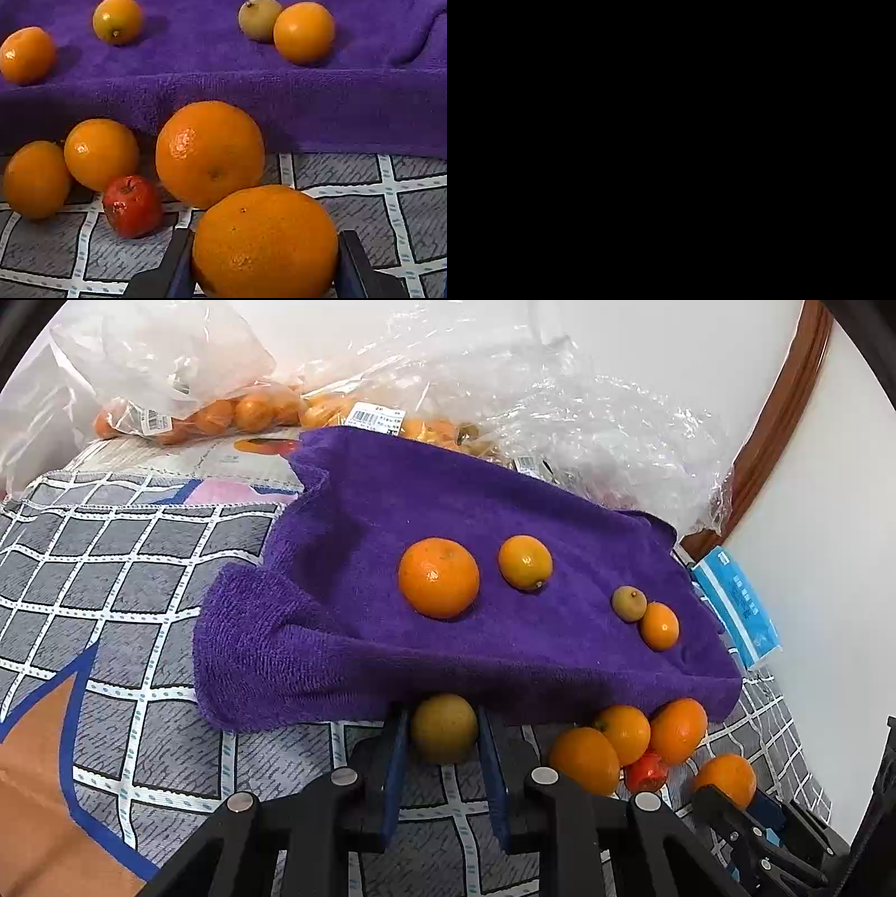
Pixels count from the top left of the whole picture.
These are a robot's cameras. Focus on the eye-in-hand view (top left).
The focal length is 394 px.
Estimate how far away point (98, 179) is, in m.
0.150
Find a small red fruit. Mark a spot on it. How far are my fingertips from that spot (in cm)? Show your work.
Where the fingertips would meet: pixel (268, 249), depth ≈ 12.9 cm
Small red fruit: pixel (133, 206), depth ≈ 13.9 cm
Forward = object depth - fingertip depth = 13.9 - 12.9 = 1.0 cm
Right of the fingertips ≈ -5.0 cm
Down from the fingertips ≈ -1.2 cm
Straight-line distance = √(forward² + right² + down²) = √(1.0² + (-5.0)² + (-1.2)²) = 5.2 cm
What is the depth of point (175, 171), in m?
0.140
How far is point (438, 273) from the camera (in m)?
0.125
